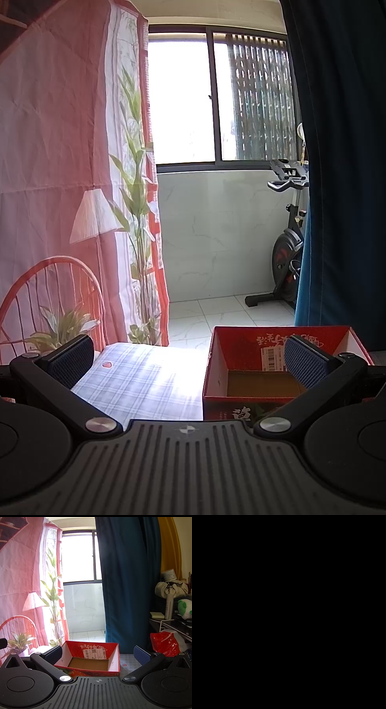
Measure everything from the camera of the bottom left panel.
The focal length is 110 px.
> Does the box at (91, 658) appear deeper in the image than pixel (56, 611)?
No
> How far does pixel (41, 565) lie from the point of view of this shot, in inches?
I'd estimate 31.5 in.
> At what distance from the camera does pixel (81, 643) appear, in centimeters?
About 61.3 cm from the camera.
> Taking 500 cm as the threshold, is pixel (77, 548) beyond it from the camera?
No
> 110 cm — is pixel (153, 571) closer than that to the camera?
Yes
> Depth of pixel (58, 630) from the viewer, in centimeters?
The depth is 112.4 cm.
